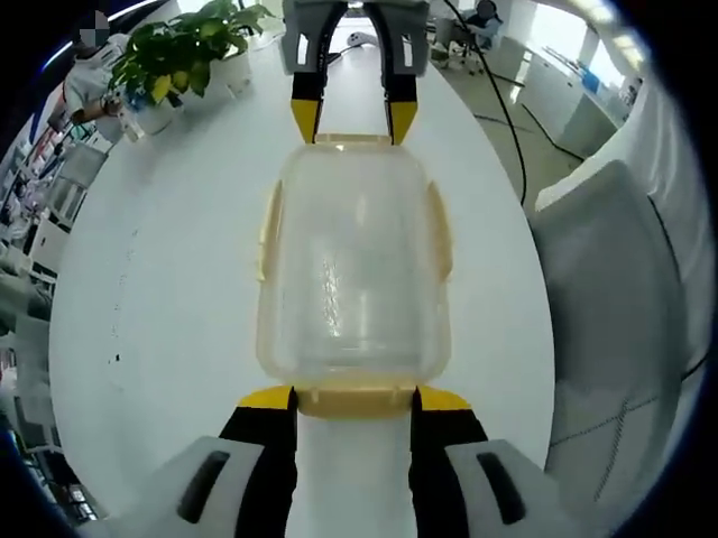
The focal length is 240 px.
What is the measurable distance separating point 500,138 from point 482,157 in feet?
5.381

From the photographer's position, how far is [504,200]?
0.848 ft

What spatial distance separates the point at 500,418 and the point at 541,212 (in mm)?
257

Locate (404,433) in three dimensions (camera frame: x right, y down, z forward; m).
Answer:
(0.044, 0.144, 0.181)

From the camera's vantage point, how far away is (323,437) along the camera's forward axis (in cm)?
18.3

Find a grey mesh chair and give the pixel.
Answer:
(611, 291)

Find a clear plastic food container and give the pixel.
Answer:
(353, 269)

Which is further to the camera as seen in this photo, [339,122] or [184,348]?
[339,122]

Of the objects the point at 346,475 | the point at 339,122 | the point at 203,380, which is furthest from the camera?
the point at 339,122

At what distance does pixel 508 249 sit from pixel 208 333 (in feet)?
1.167

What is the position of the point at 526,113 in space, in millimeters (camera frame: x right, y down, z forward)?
(1711, -1638, 1483)

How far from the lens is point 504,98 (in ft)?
5.150

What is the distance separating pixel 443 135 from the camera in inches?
11.92

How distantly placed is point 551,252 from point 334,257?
0.876ft

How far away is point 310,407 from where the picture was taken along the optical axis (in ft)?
0.354

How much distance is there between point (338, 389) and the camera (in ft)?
0.344

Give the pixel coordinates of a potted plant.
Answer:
[185, 50]

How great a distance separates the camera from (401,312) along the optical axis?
173 mm

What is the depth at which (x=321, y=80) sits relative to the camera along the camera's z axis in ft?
0.401

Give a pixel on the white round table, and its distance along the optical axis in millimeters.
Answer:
[157, 280], 248 millimeters

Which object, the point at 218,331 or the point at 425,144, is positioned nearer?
the point at 218,331
